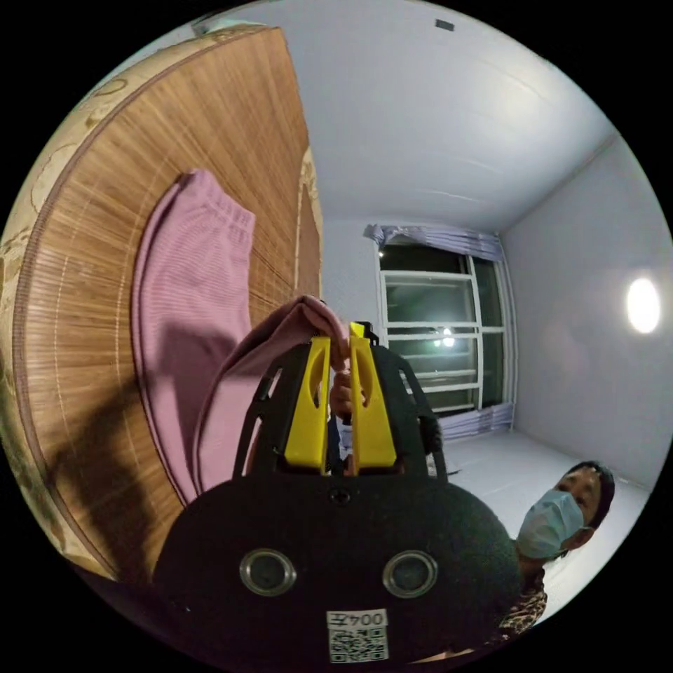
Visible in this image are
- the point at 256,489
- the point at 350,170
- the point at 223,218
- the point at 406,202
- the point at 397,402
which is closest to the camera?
the point at 256,489

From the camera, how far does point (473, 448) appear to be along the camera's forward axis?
202.8 cm

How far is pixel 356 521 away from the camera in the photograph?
4.0 cm

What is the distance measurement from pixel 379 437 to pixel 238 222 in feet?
1.506

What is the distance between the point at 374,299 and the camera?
2.400 m

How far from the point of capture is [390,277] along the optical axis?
2.480 m

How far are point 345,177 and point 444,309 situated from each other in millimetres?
2046

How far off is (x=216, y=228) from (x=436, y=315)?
2680 millimetres

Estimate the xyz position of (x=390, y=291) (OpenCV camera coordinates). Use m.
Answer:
(0.673, -0.669, 2.475)

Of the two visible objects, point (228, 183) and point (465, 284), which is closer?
point (228, 183)

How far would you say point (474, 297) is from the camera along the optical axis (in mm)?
2397

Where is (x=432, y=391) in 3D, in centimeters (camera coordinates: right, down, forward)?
(123.3, 63.5, 241.2)

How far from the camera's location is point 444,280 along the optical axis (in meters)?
2.481

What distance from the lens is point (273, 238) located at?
1.926 ft

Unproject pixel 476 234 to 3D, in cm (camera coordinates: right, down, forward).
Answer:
(208.2, -164.9, 230.5)

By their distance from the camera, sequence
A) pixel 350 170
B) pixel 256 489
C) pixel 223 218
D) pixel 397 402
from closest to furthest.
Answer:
pixel 256 489 → pixel 397 402 → pixel 223 218 → pixel 350 170

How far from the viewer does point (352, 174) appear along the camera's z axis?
5.237 ft

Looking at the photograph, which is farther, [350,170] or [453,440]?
[453,440]

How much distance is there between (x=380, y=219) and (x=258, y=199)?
2.473 m

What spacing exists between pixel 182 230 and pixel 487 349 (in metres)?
3.272

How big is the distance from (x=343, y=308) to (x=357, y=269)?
541 millimetres

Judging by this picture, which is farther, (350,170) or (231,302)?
(350,170)

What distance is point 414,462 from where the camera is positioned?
59 millimetres
